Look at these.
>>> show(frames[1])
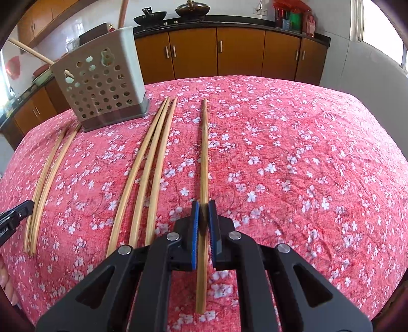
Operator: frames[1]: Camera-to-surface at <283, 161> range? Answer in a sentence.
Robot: It's roughly 16.0 centimeters from the lens.
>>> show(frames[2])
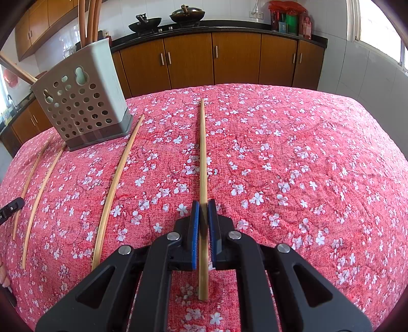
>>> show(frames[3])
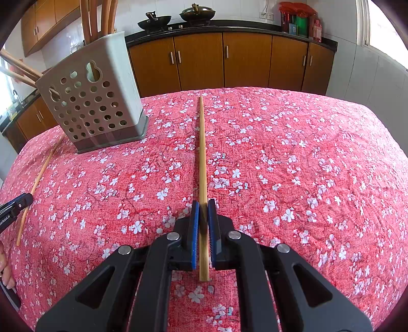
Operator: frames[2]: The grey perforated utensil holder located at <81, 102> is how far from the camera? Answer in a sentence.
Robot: It's about 15.4 centimeters away.
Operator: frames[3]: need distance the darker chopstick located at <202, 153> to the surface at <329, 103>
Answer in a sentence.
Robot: It comes to 35.0 centimeters.
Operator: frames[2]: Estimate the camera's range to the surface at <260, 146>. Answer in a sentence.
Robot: The camera is 18.1 centimeters from the surface at <260, 146>.
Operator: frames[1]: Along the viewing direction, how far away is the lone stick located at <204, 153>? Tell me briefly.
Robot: 16.7 centimeters.
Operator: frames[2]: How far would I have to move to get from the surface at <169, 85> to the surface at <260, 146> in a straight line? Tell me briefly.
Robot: Somewhere around 133.3 centimeters.
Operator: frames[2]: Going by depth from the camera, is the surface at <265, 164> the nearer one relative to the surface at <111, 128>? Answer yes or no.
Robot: yes
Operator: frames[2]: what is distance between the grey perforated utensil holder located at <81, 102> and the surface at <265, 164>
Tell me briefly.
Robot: Best guess: 24.8 centimeters.
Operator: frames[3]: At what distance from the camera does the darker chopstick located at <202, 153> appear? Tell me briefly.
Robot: Roughly 16.8 centimeters from the viewpoint.
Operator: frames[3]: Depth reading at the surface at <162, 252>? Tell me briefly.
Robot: About 6.0 centimeters.
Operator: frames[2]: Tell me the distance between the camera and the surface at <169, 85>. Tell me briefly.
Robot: Somewhere near 125.5 centimeters.
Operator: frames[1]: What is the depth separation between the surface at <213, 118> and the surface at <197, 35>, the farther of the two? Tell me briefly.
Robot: Approximately 73.8 centimeters.
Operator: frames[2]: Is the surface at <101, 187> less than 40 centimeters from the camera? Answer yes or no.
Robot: yes
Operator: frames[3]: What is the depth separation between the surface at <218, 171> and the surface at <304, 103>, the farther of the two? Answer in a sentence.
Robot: It's 9.7 centimeters farther away.
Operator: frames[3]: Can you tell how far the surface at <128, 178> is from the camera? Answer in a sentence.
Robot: It's roughly 16.0 centimeters from the lens.
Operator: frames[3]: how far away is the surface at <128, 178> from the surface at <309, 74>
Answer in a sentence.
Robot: I'd say 173.0 centimeters.
